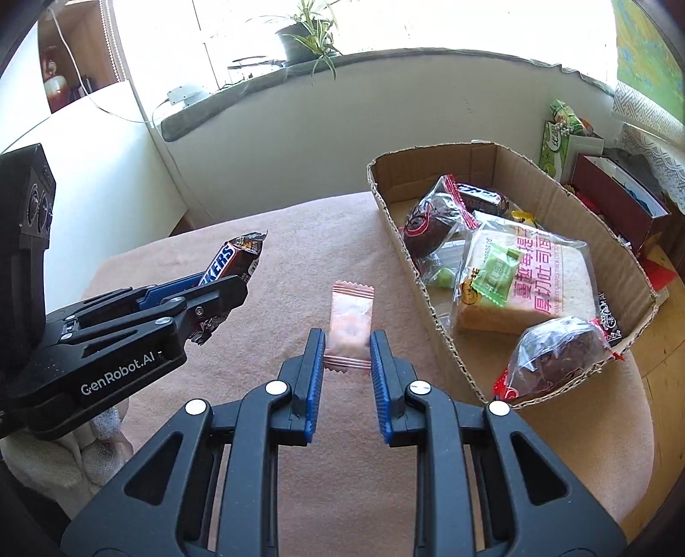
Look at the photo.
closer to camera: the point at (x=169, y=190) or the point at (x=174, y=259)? The point at (x=174, y=259) is nearer.
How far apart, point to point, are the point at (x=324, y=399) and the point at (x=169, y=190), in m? approx 0.832 m
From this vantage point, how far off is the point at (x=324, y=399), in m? Maybe 0.163 m.
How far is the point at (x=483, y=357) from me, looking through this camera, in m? About 0.156 m from the camera.
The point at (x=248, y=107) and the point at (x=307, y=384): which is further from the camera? It's the point at (x=248, y=107).
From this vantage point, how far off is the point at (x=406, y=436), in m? 0.065 m from the camera.
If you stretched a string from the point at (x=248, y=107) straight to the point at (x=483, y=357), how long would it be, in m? Straight line: 0.710 m.
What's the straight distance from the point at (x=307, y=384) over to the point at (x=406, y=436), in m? 0.036 m or so.
